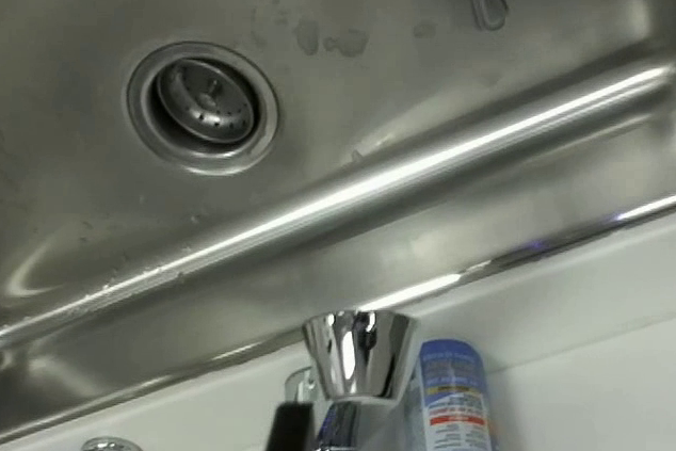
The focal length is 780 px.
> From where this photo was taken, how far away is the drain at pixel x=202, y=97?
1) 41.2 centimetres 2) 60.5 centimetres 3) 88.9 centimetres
2
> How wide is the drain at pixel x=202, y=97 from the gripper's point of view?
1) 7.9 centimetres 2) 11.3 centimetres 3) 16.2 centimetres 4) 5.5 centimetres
2
